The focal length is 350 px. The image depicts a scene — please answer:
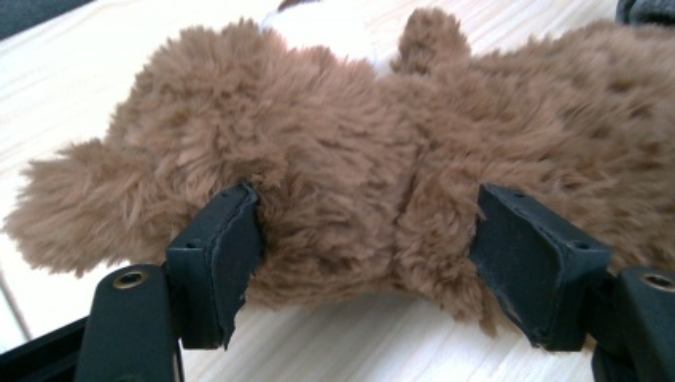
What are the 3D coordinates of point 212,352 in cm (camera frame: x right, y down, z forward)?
(-6.3, 8.2, 17.4)

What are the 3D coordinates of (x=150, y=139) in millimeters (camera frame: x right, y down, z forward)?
(-56, -16, 103)

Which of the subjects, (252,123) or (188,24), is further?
(188,24)

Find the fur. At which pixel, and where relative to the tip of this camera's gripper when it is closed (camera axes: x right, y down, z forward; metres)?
(358,144), offset (-0.003, -0.022, -0.006)

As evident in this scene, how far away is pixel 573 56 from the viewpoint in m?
0.12

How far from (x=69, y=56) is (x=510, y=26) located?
345mm

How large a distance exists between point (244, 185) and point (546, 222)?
7.7 centimetres

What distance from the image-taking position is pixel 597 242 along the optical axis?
0.07 metres

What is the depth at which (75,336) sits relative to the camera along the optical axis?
0.204 feet

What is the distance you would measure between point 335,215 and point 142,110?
0.07 metres

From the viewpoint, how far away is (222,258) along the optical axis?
0.07 m

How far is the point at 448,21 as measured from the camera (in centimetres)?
19.9

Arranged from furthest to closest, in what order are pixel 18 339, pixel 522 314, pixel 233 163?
1. pixel 18 339
2. pixel 233 163
3. pixel 522 314

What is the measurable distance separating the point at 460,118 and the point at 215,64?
8.2 centimetres

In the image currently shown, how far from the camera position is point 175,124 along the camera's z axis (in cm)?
10.5

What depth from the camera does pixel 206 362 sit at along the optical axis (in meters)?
0.17

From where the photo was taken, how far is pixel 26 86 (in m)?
0.24
